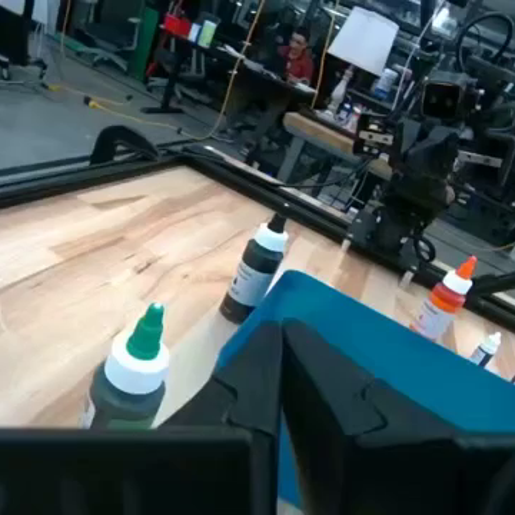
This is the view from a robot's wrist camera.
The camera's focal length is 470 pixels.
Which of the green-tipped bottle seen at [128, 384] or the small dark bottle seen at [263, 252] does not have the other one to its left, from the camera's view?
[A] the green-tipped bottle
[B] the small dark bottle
A
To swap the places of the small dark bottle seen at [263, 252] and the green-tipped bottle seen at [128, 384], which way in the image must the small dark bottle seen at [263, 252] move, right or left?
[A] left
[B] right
A
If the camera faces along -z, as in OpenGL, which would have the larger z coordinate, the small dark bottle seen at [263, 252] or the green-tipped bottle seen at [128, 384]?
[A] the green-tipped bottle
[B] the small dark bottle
A
